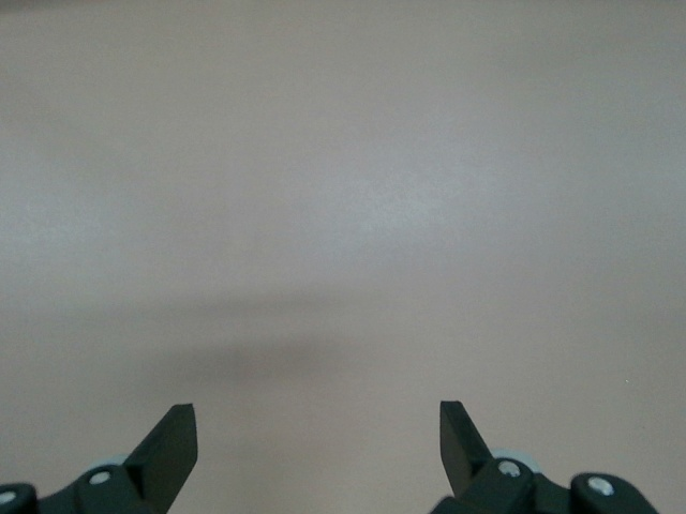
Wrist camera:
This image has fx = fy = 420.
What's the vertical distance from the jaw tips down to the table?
The tips are 43.7 centimetres up.
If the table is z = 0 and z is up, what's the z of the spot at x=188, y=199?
Its height is 0.0 centimetres.
